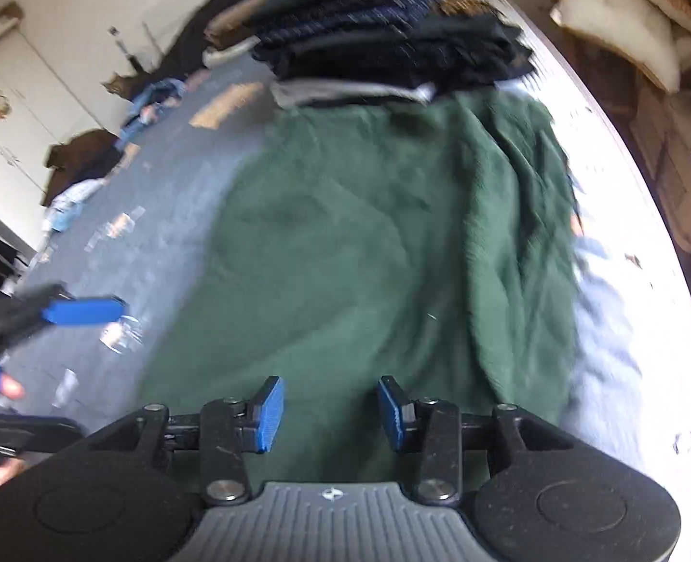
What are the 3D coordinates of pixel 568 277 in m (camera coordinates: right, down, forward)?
(0.132, -0.004, 0.183)

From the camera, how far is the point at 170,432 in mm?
81

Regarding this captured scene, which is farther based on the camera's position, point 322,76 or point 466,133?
point 322,76

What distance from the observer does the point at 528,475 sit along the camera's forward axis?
5.7 centimetres

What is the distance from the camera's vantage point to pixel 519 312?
0.545 feet

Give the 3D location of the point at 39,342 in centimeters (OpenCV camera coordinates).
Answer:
(-67.9, 12.6, 56.9)

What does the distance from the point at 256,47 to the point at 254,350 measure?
432 millimetres

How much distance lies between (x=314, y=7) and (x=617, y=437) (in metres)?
0.52

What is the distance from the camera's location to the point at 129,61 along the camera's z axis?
1.79 metres

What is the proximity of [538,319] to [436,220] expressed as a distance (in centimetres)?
7.8

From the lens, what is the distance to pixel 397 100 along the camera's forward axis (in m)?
0.42

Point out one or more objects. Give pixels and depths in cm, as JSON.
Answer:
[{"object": "green shirt", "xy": [359, 245], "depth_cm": 21.7}]

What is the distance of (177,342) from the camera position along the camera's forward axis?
0.23 m

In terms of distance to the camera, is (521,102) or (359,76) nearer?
(521,102)

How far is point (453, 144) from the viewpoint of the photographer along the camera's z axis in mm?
213

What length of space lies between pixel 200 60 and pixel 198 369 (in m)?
1.62

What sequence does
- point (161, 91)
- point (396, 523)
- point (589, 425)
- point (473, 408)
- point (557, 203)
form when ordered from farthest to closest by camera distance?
point (161, 91) → point (557, 203) → point (589, 425) → point (473, 408) → point (396, 523)

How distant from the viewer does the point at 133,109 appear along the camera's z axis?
50.29 inches
